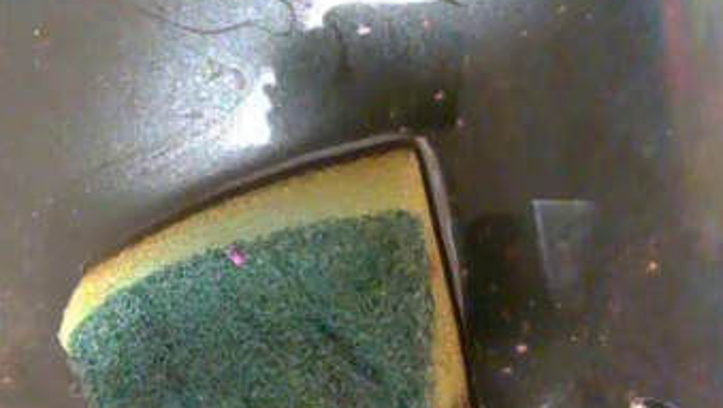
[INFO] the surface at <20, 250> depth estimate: 0.115 metres.
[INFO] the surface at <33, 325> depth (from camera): 0.117 metres.
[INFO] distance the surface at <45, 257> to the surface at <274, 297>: 0.050 metres.
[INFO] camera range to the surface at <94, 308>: 0.092 metres.
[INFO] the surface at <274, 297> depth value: 0.090 metres.
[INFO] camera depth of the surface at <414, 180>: 0.097 metres.
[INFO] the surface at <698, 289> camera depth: 0.116 metres.
